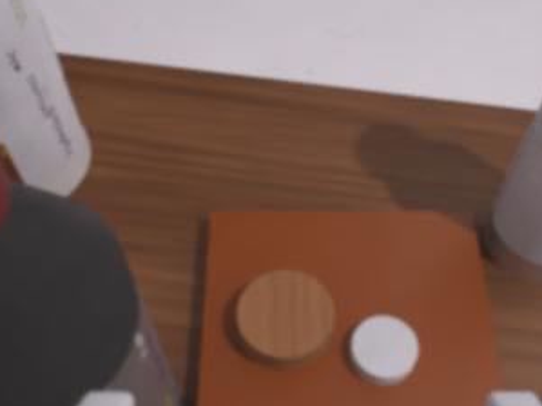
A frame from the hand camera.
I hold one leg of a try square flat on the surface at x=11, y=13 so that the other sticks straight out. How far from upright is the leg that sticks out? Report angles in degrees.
90 degrees
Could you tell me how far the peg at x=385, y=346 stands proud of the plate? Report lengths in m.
0.008 m
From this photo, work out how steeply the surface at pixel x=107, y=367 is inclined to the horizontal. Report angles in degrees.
90 degrees
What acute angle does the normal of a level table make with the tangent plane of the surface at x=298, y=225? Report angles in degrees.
90 degrees
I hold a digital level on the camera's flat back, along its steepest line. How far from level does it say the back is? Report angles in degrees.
35 degrees
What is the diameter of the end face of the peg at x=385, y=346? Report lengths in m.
0.025 m
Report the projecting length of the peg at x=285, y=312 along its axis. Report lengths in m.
0.012 m
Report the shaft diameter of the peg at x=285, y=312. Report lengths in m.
0.037 m
